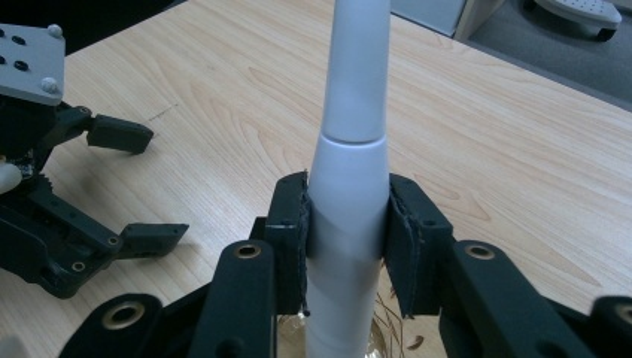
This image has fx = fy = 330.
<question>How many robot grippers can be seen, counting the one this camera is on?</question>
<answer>There are two robot grippers in view.</answer>
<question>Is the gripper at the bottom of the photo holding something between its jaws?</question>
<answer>Yes, it is.</answer>
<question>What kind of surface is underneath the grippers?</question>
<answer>A light wood-grain tabletop.</answer>
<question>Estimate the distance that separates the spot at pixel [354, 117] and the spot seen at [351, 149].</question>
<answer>Close to 8 mm.</answer>
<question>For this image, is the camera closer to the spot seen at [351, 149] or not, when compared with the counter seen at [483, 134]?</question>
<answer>yes</answer>
